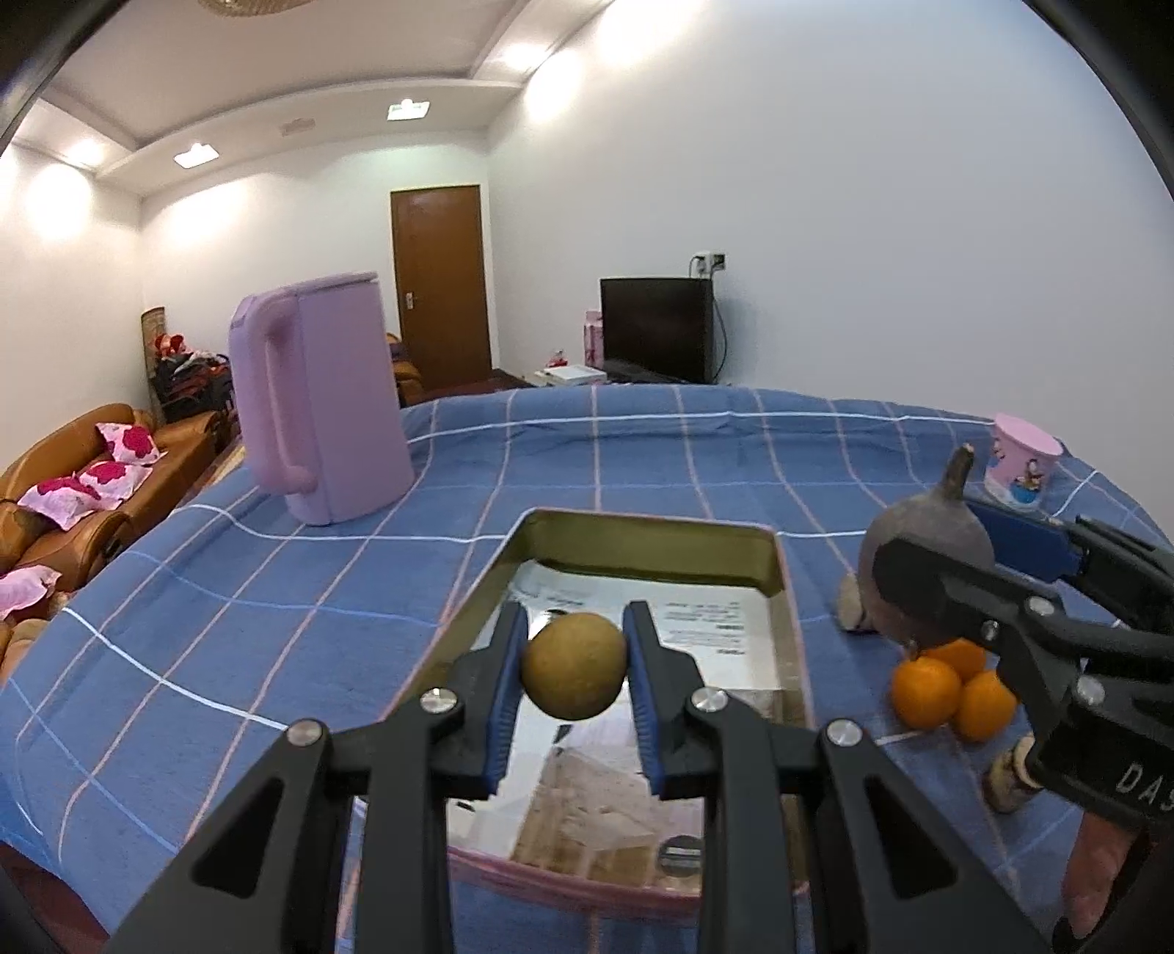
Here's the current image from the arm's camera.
the round tan fruit width estimate: 24 mm
distance from camera to the lilac kettle: 325 mm
camera proximity the open tin box vs the round tan fruit: the round tan fruit
